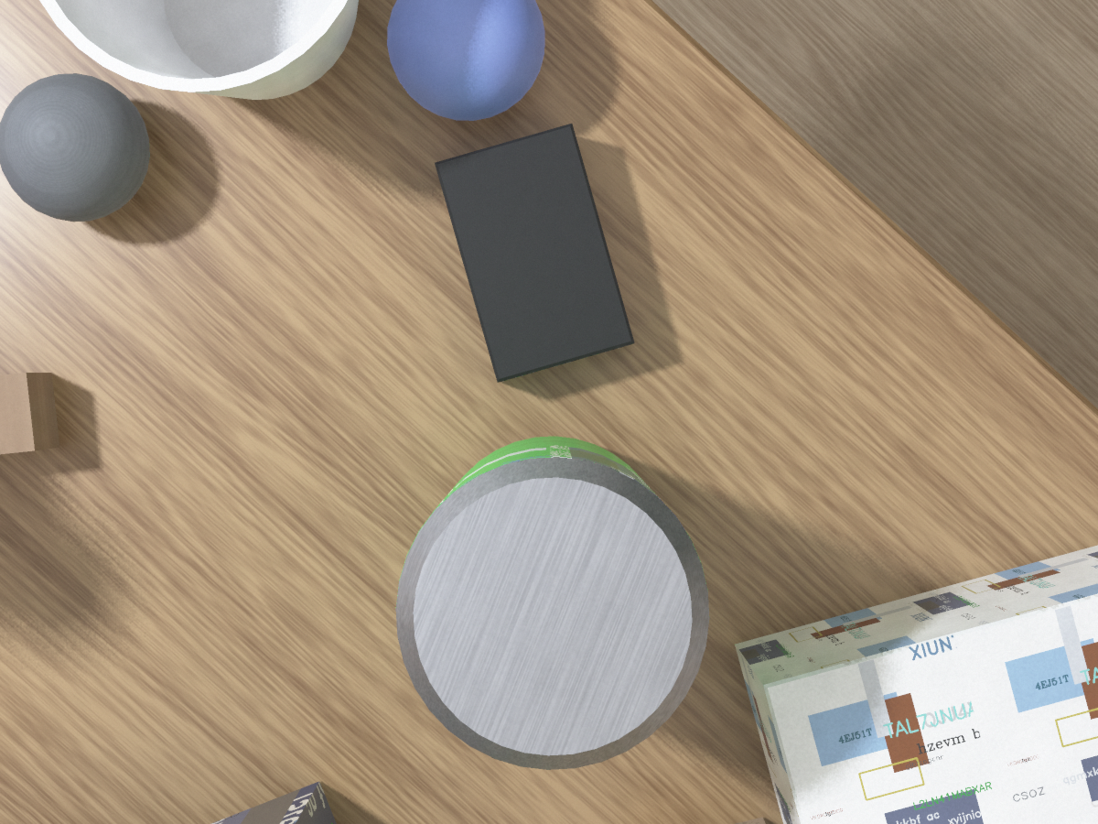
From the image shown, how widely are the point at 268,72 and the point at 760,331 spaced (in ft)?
0.524

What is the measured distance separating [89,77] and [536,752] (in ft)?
0.726

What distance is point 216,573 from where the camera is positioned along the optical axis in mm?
440

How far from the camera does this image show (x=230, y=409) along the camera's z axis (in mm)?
439

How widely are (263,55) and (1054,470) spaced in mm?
255

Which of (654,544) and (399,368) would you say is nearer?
(654,544)

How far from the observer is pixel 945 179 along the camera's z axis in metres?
1.343

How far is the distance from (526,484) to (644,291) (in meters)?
0.135

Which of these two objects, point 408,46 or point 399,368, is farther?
point 399,368

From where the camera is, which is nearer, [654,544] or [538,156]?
[654,544]

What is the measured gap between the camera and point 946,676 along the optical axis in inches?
14.99

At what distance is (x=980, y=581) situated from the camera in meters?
0.433

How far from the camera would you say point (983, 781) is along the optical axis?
38.1 cm

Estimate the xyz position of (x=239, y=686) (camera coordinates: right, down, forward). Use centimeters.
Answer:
(-8.9, 7.9, 44.1)

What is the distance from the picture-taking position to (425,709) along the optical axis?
0.441 meters

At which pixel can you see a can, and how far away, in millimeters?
[552, 607], 318 millimeters

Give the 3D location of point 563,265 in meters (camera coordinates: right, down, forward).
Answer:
(0.004, -0.040, 0.417)

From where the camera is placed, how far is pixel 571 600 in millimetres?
318
